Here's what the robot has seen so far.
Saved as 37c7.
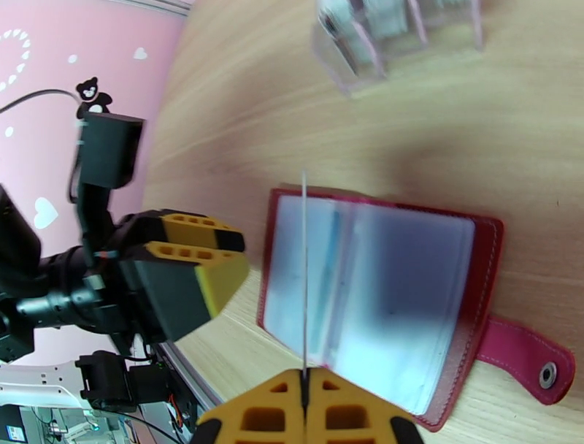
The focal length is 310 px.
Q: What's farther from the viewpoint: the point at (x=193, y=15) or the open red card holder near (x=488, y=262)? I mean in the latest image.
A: The point at (x=193, y=15).
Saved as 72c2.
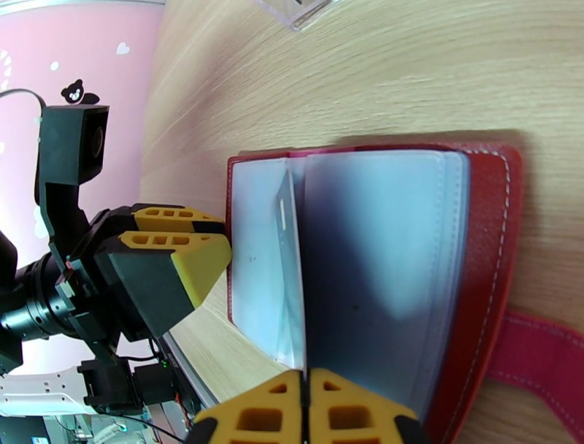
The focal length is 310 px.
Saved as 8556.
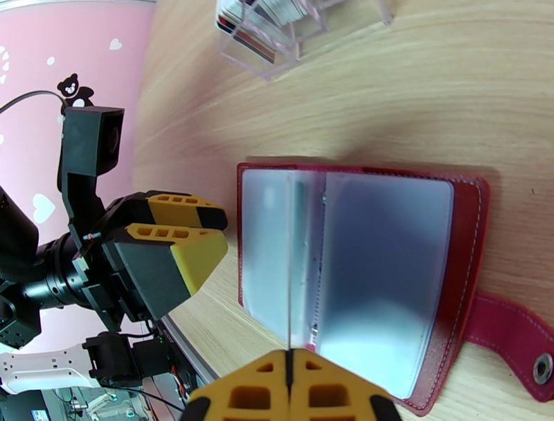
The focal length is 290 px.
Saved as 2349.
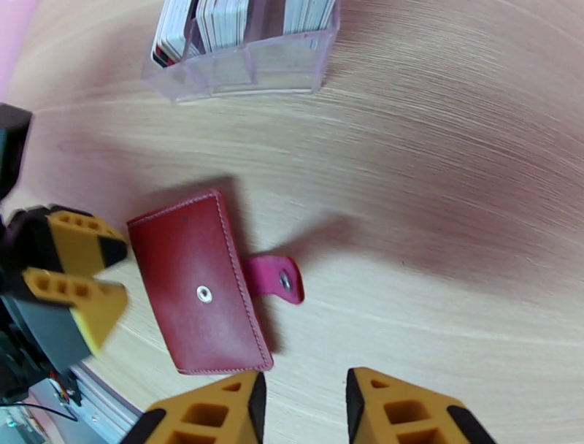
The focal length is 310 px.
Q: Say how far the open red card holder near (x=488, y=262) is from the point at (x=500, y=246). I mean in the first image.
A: 0.008 m.
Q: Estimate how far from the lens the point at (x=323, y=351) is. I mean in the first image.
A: 0.168 m.
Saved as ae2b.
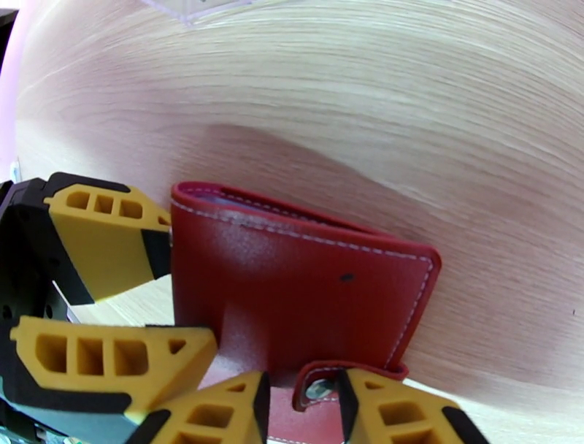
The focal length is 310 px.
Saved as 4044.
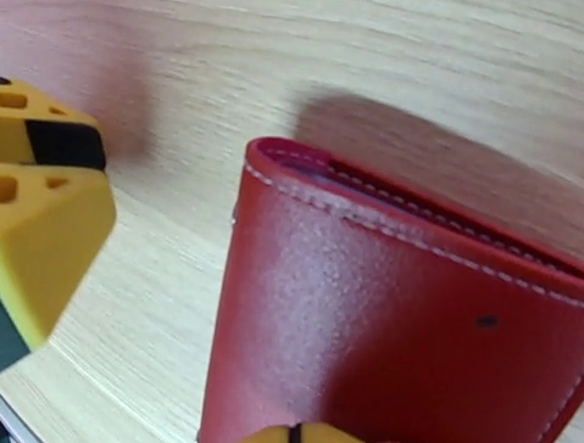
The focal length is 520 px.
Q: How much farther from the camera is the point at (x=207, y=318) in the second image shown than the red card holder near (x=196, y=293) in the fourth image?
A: 0.085 m.
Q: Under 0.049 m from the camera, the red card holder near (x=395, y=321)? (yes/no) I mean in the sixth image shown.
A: No.
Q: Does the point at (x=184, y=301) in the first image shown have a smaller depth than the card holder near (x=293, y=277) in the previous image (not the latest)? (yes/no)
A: No.
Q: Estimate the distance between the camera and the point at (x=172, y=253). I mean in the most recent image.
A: 0.138 m.
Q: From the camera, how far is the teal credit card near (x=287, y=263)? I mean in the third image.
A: 0.155 m.
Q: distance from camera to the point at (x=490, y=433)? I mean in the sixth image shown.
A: 0.082 m.
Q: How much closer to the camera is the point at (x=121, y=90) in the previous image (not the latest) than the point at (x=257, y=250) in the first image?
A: 0.123 m.
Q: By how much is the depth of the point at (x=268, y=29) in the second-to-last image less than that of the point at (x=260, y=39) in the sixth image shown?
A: 0.026 m.
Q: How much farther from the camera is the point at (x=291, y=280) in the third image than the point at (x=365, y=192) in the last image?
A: 0.061 m.
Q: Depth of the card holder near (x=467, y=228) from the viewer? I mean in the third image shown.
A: 0.085 m.
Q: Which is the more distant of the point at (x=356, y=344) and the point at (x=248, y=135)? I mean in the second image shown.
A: The point at (x=248, y=135).
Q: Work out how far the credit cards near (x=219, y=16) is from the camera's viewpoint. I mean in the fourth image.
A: 0.083 m.
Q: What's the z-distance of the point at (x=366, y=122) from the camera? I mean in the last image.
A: 0.097 m.
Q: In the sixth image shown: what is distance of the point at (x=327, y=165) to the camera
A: 0.096 m.
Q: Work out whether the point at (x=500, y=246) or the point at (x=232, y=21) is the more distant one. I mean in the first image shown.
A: The point at (x=232, y=21).
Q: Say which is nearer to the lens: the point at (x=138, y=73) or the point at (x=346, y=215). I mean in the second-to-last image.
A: The point at (x=346, y=215).
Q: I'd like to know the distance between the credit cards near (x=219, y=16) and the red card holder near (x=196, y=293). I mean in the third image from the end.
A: 0.139 m.
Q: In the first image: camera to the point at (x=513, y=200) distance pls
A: 0.106 m.
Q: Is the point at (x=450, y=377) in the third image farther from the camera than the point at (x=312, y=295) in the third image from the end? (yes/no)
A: No.
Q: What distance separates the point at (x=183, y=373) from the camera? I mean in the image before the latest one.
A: 0.073 m.
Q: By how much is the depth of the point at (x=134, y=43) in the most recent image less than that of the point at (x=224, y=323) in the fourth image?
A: 0.036 m.
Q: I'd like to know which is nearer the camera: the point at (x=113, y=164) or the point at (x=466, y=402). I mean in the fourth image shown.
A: The point at (x=466, y=402).
